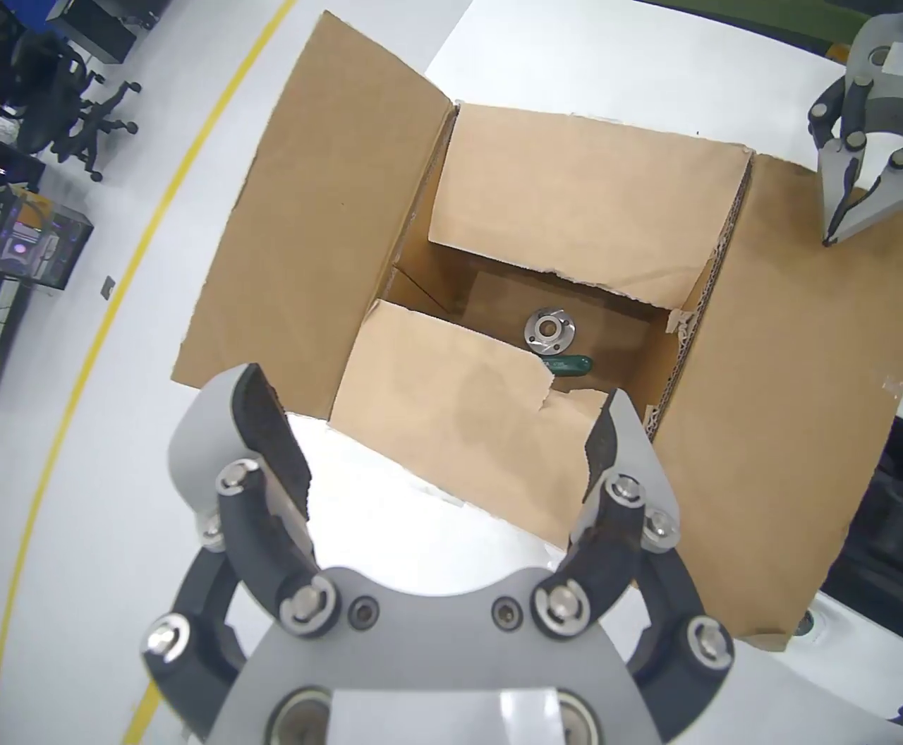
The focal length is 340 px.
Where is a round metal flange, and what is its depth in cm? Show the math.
Position in the image: (550, 329)
Edge pixels: (524, 331), (575, 331)
Size in the image = 575 - 524 = 51 px
Real size ≈ 5.7 cm
Depth = focal length * real size / size in the image = 340 * 5.7 / 51 = 38.0 cm
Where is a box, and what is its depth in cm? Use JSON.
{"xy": [393, 241], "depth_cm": 29.3}
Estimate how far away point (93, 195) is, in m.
1.960
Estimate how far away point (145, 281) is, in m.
1.654
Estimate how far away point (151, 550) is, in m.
1.426
